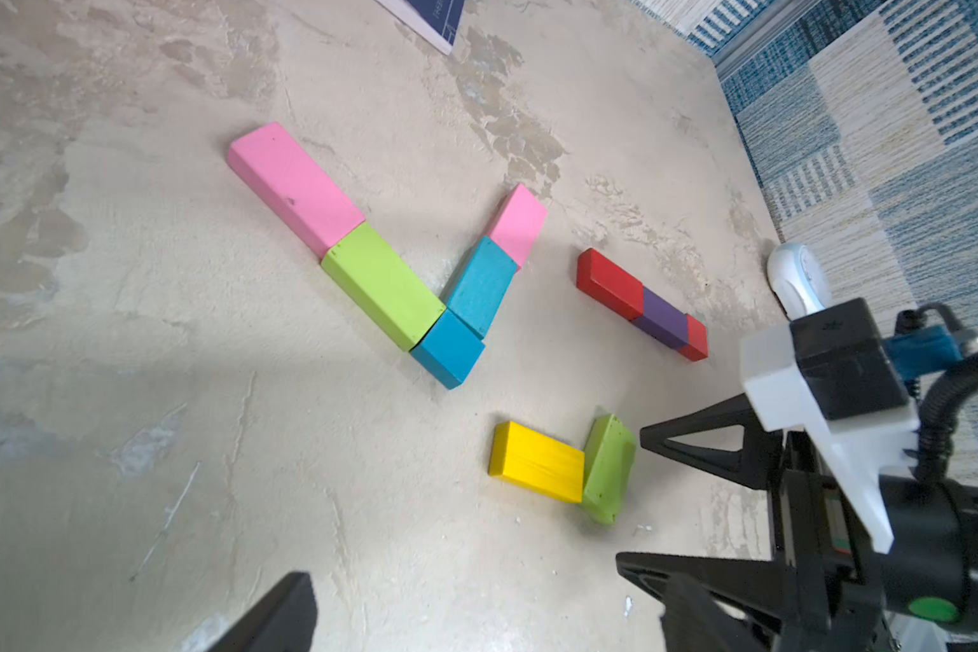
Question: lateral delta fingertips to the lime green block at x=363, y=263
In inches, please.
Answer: left 2.6 in

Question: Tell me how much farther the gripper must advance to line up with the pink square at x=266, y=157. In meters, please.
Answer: 0.156 m

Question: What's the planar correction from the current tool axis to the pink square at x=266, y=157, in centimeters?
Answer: left 10.7 cm / up 7.5 cm

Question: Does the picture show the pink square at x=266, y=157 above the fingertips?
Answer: yes

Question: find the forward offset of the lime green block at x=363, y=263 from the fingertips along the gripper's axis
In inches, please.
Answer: 5.8 in

